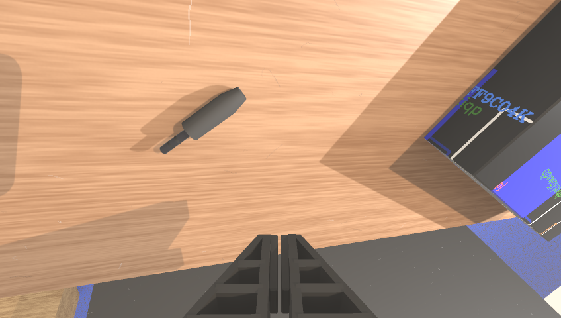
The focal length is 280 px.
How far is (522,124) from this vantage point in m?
0.127

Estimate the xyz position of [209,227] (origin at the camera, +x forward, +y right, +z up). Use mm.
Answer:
(153, -38, -37)

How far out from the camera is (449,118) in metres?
0.154

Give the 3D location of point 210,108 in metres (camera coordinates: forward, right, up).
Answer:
(0.106, -0.026, 0.019)

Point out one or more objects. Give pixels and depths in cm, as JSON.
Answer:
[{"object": "plug", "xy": [207, 118], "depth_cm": 10.6}]

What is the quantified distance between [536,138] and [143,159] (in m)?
0.178

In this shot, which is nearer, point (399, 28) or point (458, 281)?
point (399, 28)

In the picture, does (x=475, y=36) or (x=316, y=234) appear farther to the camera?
(x=316, y=234)

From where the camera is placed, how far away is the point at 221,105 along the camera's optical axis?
0.346 ft

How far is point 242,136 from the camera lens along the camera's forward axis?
0.126 metres

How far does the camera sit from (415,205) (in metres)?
0.202

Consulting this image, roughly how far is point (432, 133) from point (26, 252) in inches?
8.24

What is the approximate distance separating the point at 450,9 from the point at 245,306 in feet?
0.450

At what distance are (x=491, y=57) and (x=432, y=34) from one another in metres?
0.043

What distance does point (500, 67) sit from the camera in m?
0.143

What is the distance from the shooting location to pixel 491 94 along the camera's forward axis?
14.2cm

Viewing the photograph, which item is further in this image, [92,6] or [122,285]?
[122,285]

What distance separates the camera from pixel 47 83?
0.092m
